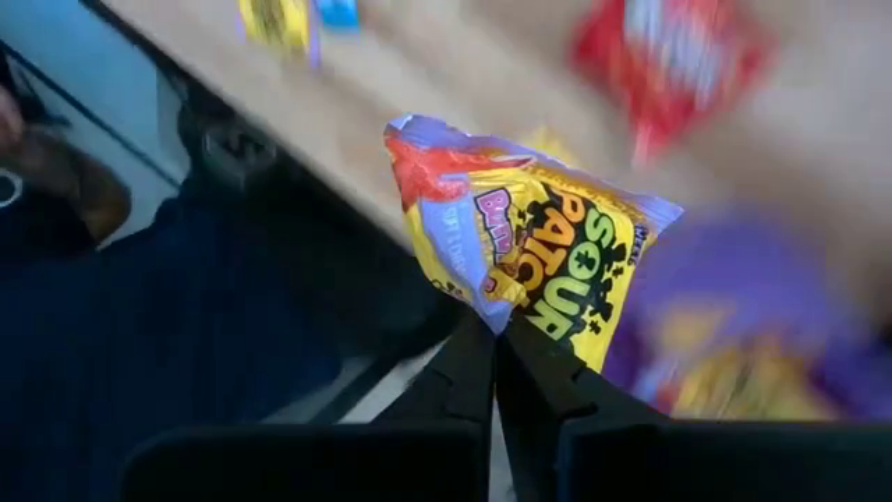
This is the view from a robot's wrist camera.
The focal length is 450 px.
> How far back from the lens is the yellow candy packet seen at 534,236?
About 10 centimeters from the camera.
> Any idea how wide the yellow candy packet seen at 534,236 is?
Looks like 6 centimeters.
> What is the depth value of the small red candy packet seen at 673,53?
Maybe 22 centimeters.
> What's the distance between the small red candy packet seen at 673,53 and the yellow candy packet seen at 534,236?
Roughly 17 centimeters in a straight line.
